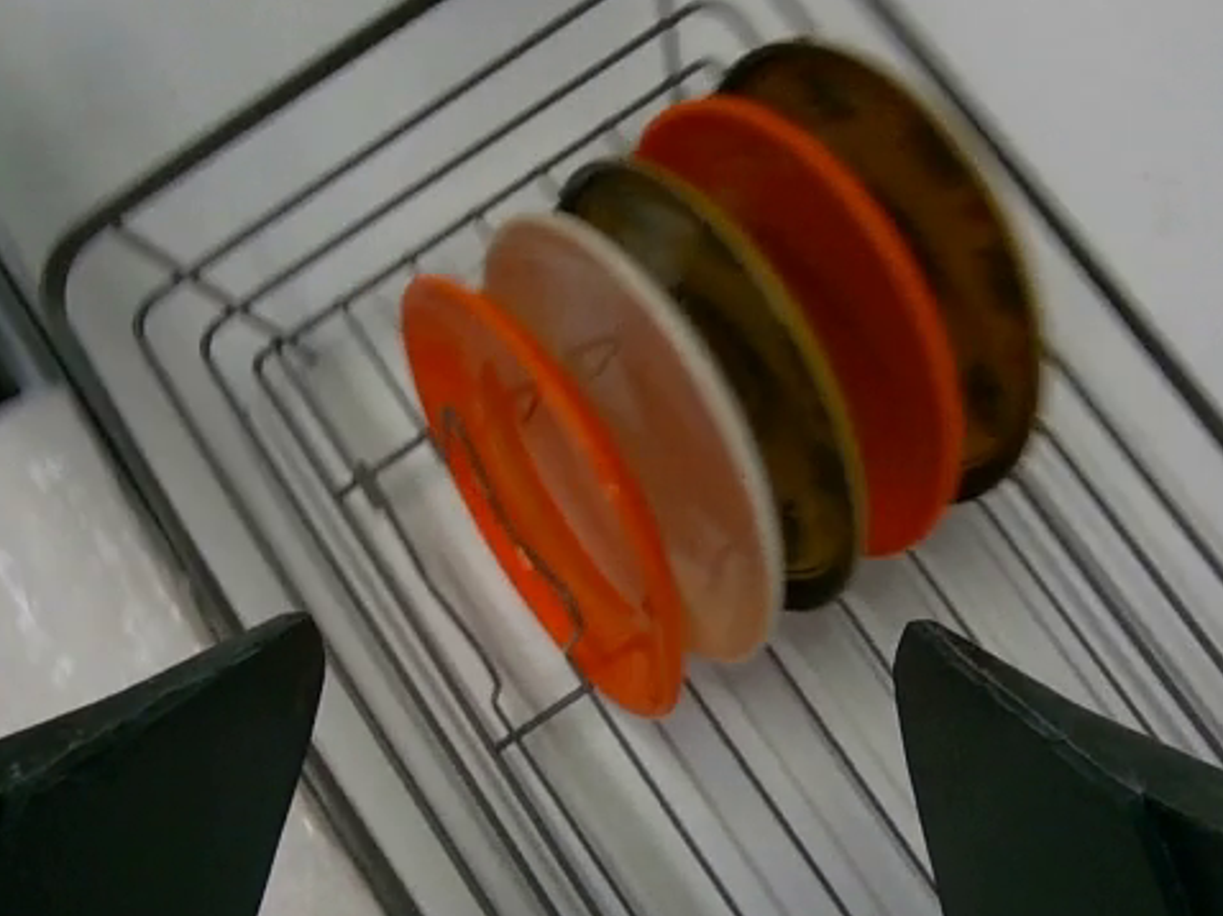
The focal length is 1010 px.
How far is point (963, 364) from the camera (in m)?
0.259
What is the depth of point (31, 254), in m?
0.411
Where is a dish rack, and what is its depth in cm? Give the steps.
Position in the image: (702, 884)
Edge pixels: (332, 808), (1114, 278)
Apparent size = √((1114 - 332)² + (808 - 278)²) = 945 px
Real size ≈ 35.4 cm
Distance = focal length × real size / apparent size = 1010 × 35.4 / 945 = 37.8 cm
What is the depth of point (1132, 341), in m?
0.374
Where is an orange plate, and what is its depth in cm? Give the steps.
Position in the image: (548, 487)
Edge pixels: (417, 278), (674, 696)
Apparent size = √((674 - 417)² + (696 - 278)²) = 491 px
Real size ≈ 14.0 cm
Distance = focal length × real size / apparent size = 1010 × 14.0 / 491 = 28.8 cm
